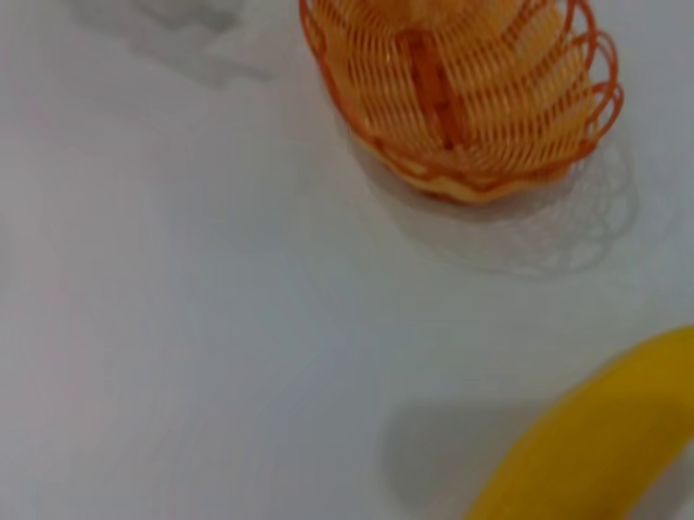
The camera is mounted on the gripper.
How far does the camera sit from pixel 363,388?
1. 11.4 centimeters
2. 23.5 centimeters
2.
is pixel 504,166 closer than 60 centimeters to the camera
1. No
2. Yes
2.
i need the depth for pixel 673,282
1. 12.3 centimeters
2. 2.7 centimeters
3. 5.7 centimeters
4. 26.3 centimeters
4.
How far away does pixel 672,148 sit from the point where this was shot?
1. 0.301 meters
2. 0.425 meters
1.
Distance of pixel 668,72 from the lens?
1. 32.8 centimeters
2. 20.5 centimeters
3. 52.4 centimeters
1.
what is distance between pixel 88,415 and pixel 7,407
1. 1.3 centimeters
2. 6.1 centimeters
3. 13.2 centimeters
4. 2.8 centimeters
4.
